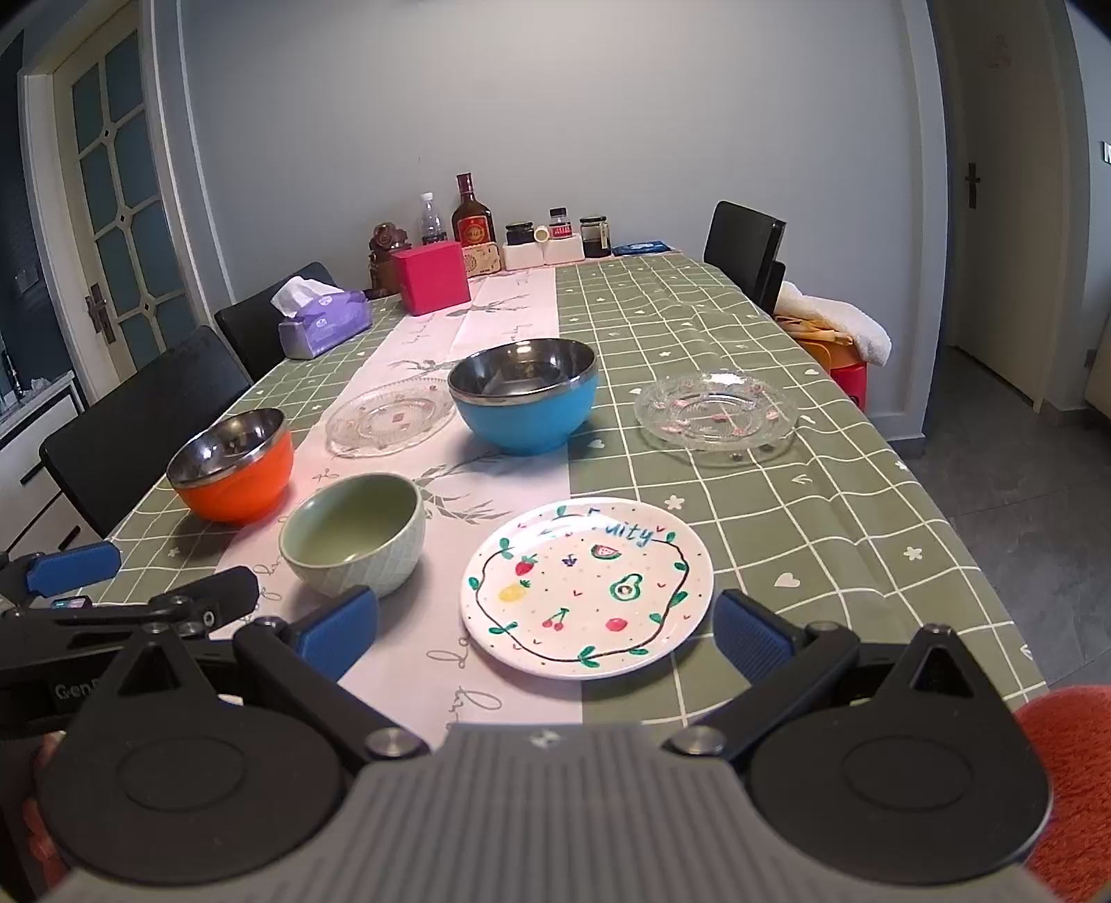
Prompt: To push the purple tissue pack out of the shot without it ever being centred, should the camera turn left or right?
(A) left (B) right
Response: (B) right

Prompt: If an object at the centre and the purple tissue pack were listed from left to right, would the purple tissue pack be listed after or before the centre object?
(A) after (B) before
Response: (B) before

